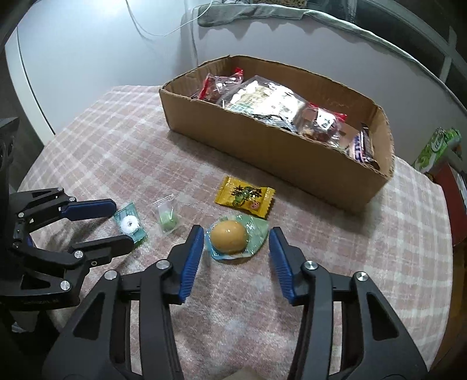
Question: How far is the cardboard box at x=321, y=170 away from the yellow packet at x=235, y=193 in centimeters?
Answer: 7.8

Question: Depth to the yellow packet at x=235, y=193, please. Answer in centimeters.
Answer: 16.2

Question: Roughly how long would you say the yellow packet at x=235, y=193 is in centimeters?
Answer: 4.9

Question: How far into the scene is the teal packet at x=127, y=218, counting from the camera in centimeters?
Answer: 14.5

